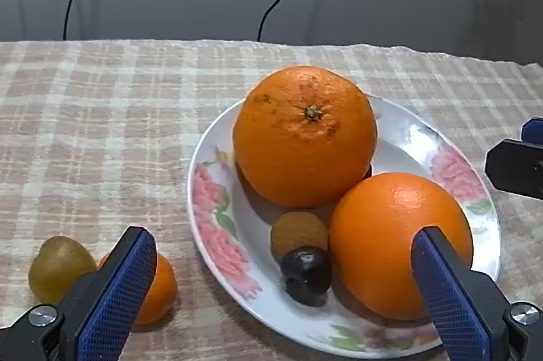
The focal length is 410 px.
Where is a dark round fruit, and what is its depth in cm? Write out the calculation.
Location: (304, 268)
Edges: (282, 276), (331, 276)
Apparent size = 331 - 282 = 49 px
Physical size ≈ 2.2 cm
Distance = focal length × physical size / apparent size = 410 × 2.2 / 49 = 18.4 cm
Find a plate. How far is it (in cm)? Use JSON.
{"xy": [230, 217], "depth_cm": 20.2}
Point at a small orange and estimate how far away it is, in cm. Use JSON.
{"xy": [378, 217], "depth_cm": 16.9}
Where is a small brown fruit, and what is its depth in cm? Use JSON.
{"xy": [297, 229], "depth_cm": 19.7}
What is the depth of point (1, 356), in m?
0.058
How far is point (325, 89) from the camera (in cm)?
20.1
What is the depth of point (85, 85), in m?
0.277
